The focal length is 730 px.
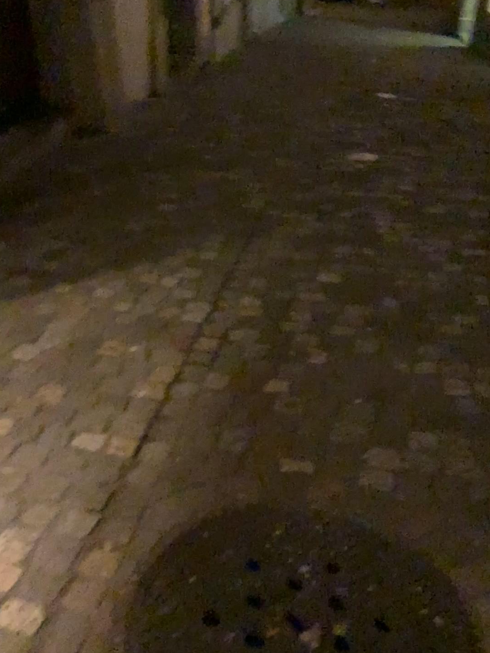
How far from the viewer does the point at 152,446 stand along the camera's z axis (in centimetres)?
201

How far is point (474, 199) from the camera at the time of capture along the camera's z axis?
4.10 meters

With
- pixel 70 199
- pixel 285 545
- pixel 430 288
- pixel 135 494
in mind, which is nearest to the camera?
pixel 285 545

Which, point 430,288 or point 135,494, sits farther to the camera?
point 430,288

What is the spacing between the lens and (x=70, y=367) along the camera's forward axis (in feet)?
7.65

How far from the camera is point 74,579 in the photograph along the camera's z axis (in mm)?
1581

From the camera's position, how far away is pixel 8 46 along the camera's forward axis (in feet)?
13.8

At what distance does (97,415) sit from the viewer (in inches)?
83.2

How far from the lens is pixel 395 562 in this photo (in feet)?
5.45

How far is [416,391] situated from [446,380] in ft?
0.40

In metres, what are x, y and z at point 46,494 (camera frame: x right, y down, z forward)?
(-0.50, 0.42, 1.80)

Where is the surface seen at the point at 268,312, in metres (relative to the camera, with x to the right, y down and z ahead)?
(0.09, -0.05, 2.74)

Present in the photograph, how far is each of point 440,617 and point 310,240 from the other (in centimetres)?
215

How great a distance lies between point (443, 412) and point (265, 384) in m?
0.54

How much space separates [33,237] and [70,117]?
1719 millimetres

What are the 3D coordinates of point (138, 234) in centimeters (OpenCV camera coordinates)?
(-49, -43, 338)

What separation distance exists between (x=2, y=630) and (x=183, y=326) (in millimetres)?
1357

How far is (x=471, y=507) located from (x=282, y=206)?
2320 millimetres

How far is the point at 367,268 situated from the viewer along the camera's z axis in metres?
3.15

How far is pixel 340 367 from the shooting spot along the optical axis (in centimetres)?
239

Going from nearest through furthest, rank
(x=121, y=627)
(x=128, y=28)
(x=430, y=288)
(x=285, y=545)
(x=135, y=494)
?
(x=121, y=627) → (x=285, y=545) → (x=135, y=494) → (x=430, y=288) → (x=128, y=28)

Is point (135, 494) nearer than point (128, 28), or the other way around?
point (135, 494)
